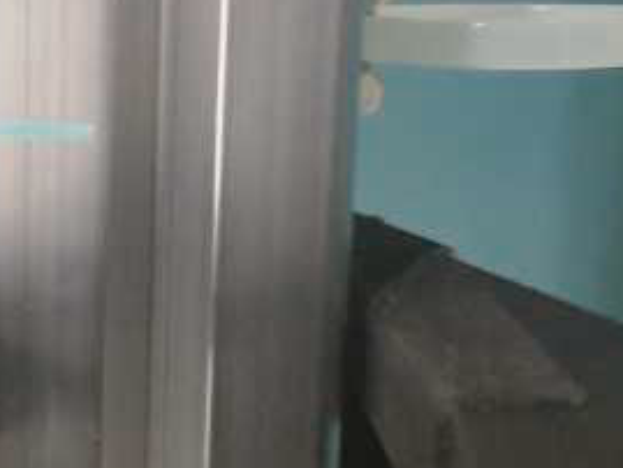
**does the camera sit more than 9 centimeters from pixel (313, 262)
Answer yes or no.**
Yes

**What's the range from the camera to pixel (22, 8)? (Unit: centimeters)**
10.4

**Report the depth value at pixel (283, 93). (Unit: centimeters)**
10.9

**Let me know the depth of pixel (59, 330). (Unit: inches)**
4.4

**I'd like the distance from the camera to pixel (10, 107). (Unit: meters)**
0.106

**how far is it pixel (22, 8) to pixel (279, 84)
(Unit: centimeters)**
1.9

